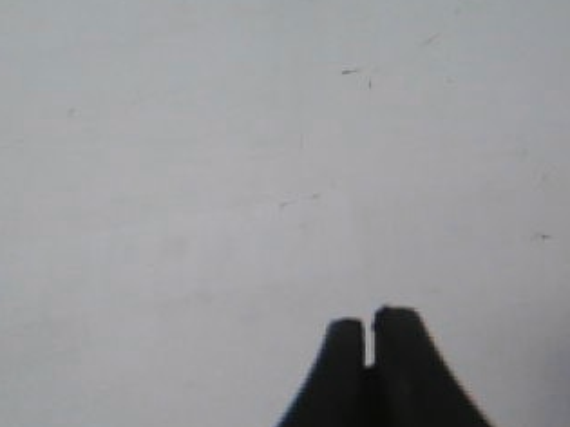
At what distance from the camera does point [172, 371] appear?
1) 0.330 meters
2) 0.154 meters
1
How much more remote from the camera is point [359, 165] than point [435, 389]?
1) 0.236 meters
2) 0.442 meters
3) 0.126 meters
1
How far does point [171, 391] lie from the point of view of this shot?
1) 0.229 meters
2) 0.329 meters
2
